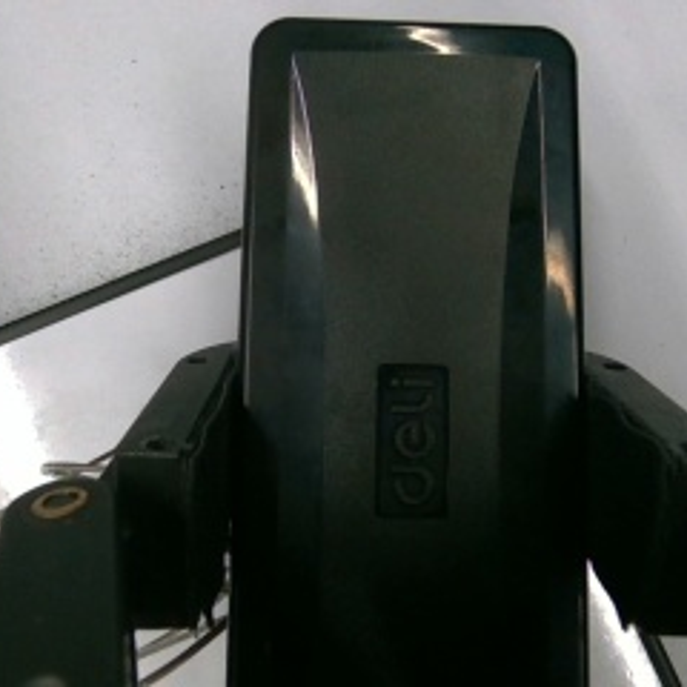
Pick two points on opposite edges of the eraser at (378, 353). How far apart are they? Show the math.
Physical span ≈ 4.3 cm
Edge pixels: (241, 353), (582, 353)
Apparent span = 582 − 241 = 341 px
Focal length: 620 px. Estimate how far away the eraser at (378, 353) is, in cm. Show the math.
Distance = focal length × physical span ÷ apparent span = 620 × 4.3 ÷ 341 = 7.8 cm
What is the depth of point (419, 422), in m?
0.077
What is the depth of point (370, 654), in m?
0.075
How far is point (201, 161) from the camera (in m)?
0.123
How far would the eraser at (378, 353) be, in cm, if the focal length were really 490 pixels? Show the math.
Distance = focal length × physical span ÷ apparent span = 490 × 4.3 ÷ 341 = 6.2 cm
